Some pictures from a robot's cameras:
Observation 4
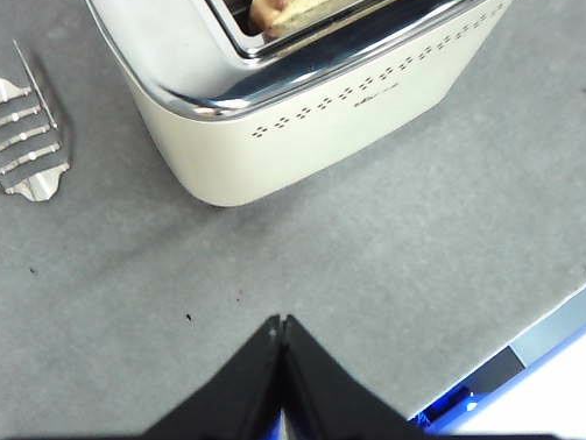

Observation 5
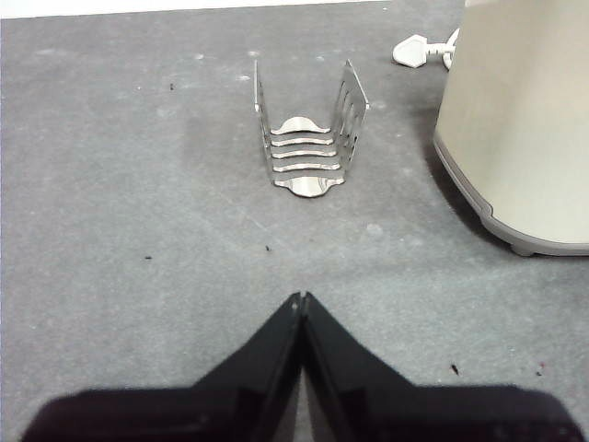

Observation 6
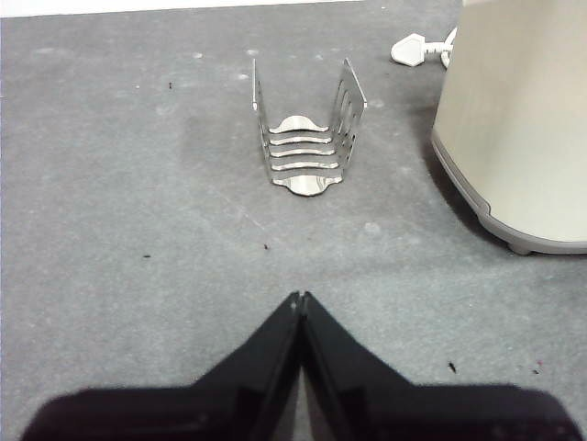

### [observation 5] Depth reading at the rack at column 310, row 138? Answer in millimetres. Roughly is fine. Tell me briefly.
Depth: 361 mm.

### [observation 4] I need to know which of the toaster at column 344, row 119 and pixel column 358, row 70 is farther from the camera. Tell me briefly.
That's the toaster at column 344, row 119.

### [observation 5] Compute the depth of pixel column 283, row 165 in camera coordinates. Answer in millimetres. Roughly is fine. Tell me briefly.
329 mm from the camera.

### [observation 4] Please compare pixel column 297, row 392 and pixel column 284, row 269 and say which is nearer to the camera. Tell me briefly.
It looks like pixel column 297, row 392 is nearer.

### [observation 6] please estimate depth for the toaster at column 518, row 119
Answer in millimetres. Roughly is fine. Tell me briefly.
Somewhere near 212 mm.

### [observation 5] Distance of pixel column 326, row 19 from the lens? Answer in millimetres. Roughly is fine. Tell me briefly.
606 mm from the camera.

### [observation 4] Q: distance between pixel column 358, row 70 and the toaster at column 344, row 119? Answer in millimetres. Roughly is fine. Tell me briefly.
That's roughly 62 mm.

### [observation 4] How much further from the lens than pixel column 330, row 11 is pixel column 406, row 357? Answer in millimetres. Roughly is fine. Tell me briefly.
138 mm farther.

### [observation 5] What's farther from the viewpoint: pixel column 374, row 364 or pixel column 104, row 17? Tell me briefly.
Pixel column 104, row 17 sits farther back.

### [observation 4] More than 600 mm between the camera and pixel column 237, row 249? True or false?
false

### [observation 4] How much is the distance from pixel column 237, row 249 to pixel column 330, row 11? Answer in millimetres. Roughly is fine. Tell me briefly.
Best guess: 208 mm.

